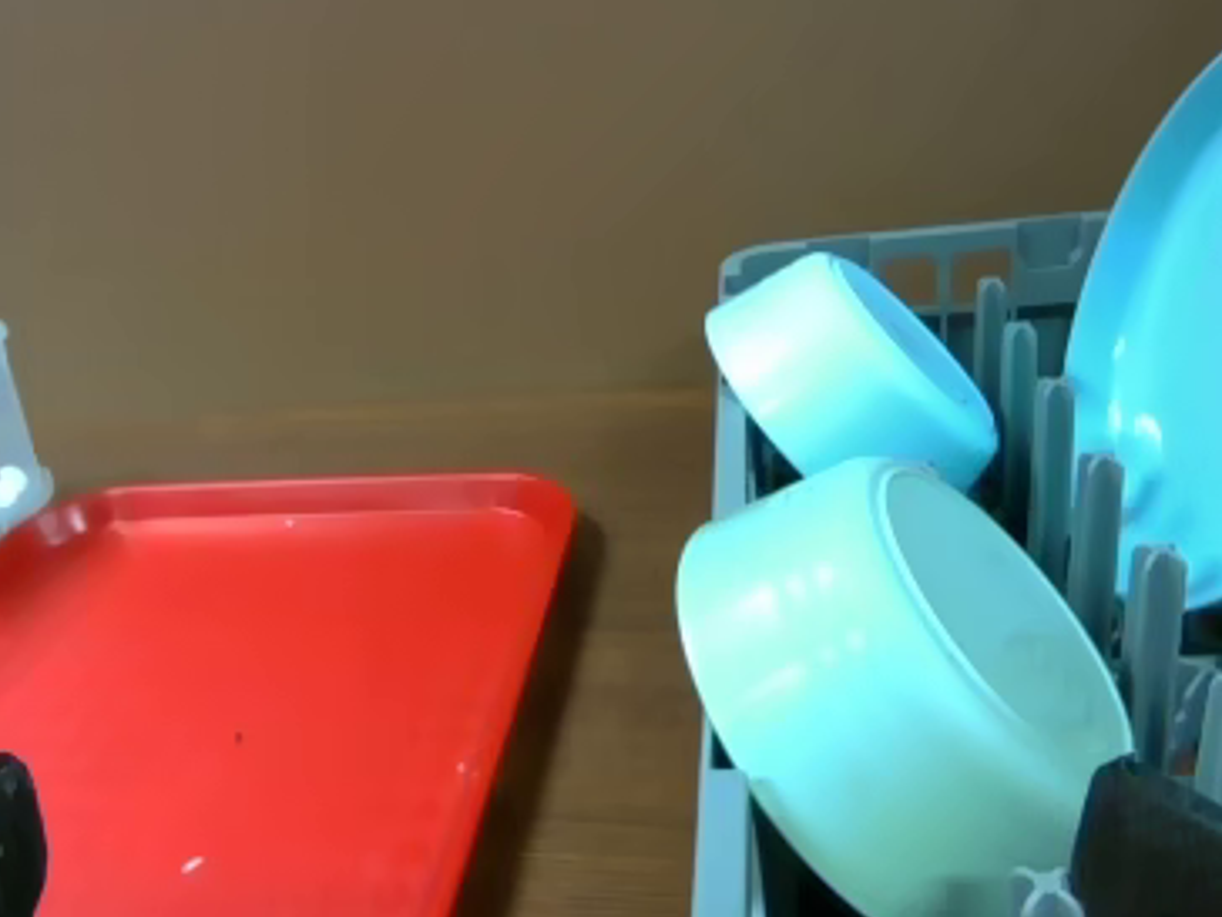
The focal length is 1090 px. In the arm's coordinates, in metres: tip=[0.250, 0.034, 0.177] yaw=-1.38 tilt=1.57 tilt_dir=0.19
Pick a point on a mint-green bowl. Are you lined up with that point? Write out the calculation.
Mint-green bowl: at (908, 663)
Spot straight below the gripper: below the picture
Gap right in the picture ≈ 0.059 m
Gap up in the picture ≈ 0.105 m
Picture right, in the arm's axes = (cos(yaw), sin(yaw)) = (cos(-1.38), sin(-1.38)) = (0.190, -0.982)
Picture up, in the arm's axes = (-sin(yaw), cos(yaw)) = (0.982, 0.190)
Move = gap right * picture right + gap up * picture up = 0.059 * (0.190, -0.982) + 0.105 * (0.982, 0.190) = (0.114, -0.038) m
New position = tip + move = (0.250, 0.034) + (0.114, -0.038) = (0.364, -0.004) m
Length of the move = sqrt(0.114^2 + (-0.038)^2) = 0.120 m
Lined up (within 0.02 m)? 0.120 >= 0.02, so no
